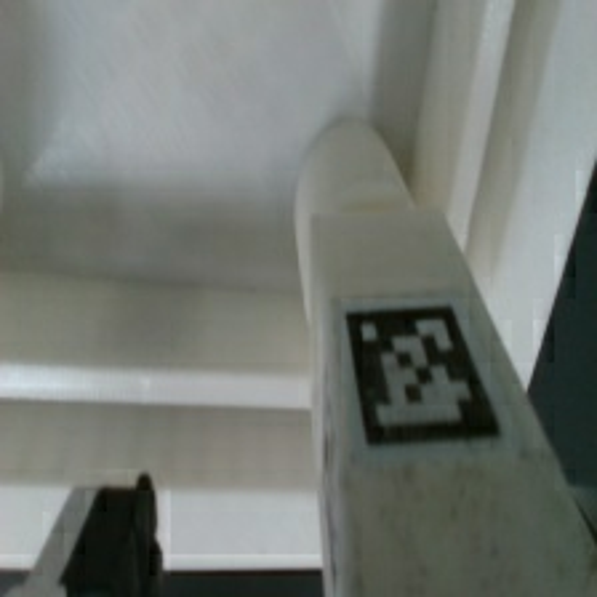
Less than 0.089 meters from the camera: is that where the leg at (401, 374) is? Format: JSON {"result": true}
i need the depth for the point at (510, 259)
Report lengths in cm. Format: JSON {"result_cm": 11.6}
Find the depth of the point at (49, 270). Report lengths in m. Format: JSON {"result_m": 0.128}
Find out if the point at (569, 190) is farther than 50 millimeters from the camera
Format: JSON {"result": true}
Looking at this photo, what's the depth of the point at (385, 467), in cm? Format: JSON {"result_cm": 6.2}
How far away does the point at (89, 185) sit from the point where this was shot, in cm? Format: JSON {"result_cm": 12.2}
